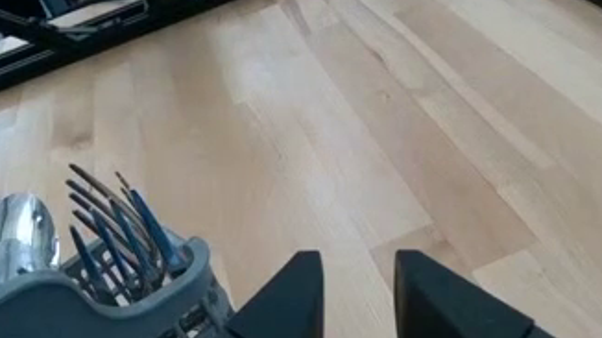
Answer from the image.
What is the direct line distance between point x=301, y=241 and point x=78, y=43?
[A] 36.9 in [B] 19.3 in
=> B
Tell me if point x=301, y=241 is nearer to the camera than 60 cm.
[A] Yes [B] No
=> A
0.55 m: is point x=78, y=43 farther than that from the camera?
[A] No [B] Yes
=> B
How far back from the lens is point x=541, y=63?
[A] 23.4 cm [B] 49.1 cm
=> B
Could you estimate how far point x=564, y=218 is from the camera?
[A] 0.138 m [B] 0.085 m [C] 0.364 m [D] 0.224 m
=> C
